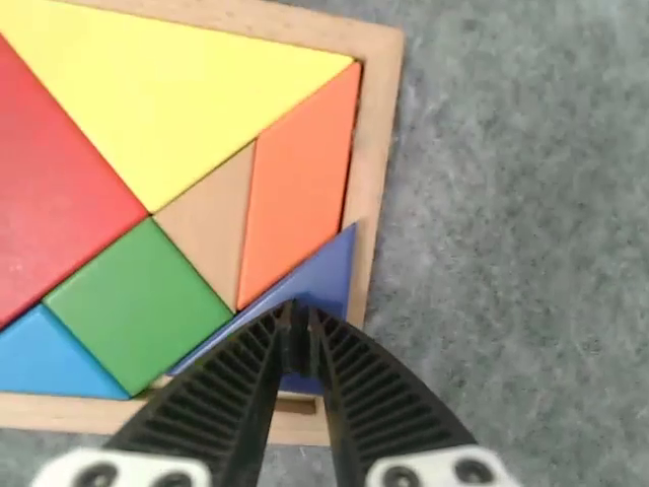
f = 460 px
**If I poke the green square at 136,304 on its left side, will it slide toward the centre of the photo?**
yes

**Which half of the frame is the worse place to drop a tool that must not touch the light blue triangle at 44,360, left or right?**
left

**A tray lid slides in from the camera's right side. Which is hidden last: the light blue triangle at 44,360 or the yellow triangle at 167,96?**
the light blue triangle

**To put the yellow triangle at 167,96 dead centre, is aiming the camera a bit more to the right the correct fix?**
no

